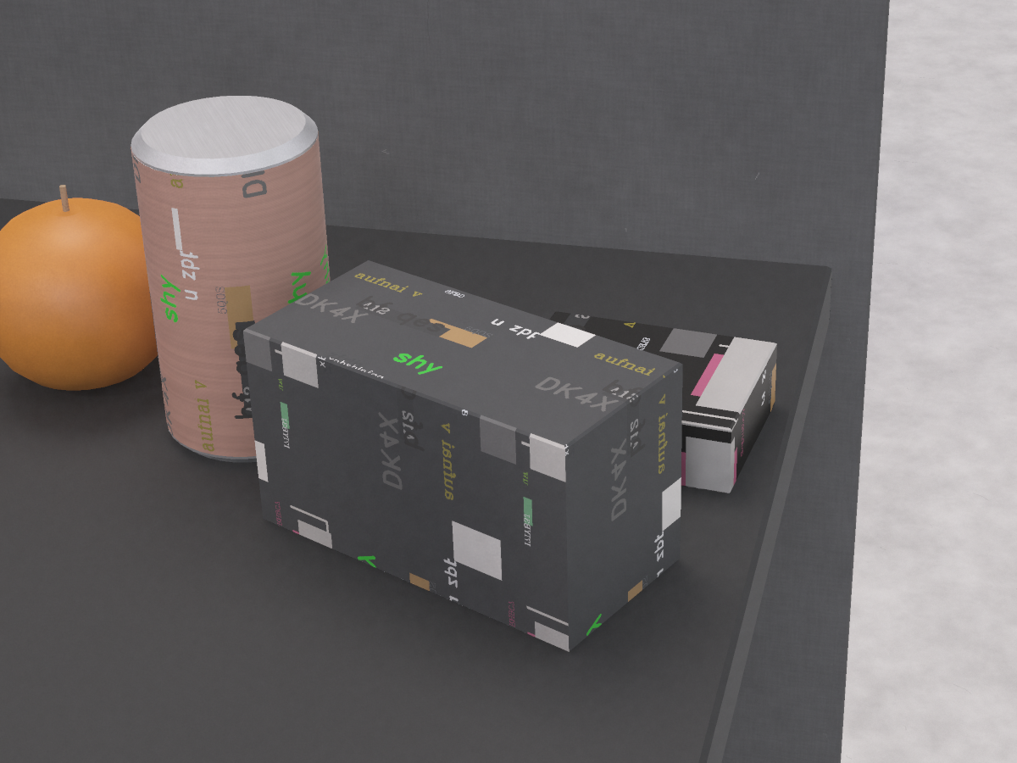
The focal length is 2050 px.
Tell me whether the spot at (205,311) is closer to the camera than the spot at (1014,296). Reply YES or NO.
YES

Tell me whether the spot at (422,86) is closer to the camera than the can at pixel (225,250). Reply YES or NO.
NO

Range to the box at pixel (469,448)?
Roughly 64.2 centimeters

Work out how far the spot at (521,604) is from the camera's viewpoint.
Roughly 65.7 centimeters

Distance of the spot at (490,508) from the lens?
Roughly 64.7 centimeters

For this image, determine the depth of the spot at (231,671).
Roughly 65.0 centimeters

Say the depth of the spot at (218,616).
Roughly 67.6 centimeters

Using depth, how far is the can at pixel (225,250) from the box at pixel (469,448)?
Roughly 13.0 centimeters

